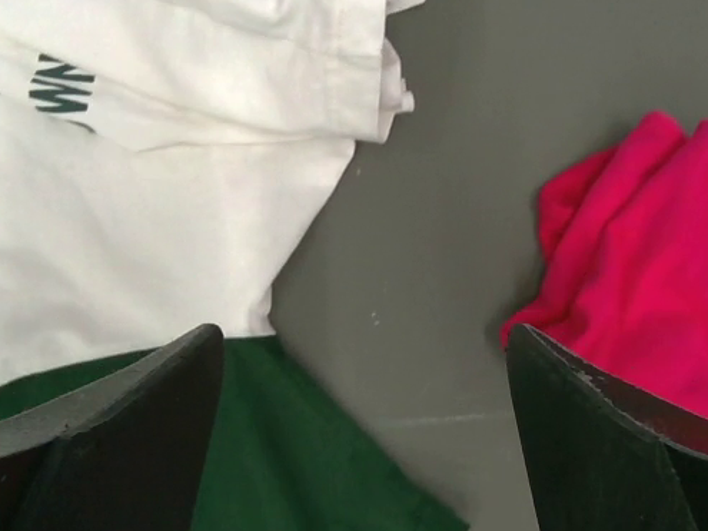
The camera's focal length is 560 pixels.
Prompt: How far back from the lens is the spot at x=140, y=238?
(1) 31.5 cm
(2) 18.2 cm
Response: (1) 31.5 cm

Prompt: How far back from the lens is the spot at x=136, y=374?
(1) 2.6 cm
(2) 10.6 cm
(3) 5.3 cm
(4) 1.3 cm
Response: (2) 10.6 cm

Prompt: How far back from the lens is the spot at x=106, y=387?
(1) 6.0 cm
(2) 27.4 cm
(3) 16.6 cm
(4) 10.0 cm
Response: (4) 10.0 cm

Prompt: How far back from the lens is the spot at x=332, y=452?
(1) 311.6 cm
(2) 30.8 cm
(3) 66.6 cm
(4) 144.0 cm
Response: (2) 30.8 cm

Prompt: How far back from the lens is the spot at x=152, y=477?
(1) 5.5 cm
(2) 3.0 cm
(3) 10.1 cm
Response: (3) 10.1 cm

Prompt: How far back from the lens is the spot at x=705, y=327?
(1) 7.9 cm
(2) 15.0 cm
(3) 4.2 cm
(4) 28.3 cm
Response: (4) 28.3 cm

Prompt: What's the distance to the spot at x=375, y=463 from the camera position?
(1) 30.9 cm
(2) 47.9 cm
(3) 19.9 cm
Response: (1) 30.9 cm

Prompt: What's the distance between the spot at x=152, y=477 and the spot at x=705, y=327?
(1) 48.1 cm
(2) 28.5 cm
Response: (2) 28.5 cm

